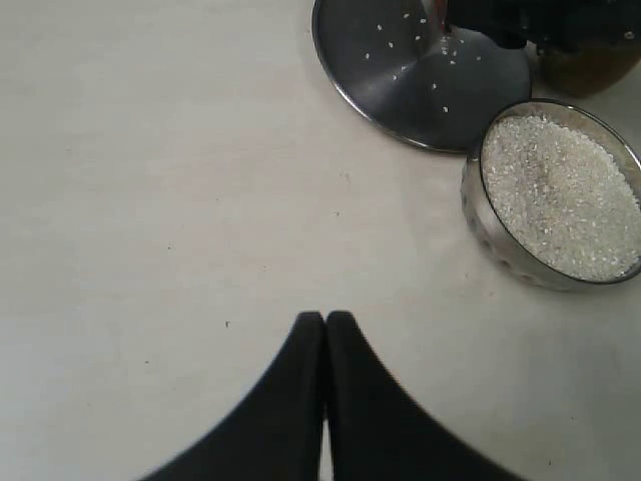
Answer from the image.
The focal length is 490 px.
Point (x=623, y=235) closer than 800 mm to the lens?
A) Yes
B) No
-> A
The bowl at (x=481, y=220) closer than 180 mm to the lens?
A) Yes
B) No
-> B
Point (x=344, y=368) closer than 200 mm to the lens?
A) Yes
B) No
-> A
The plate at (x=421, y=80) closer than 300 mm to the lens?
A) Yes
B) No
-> B
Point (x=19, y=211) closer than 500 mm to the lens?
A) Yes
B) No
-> A
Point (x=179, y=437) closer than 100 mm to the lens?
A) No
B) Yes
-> A
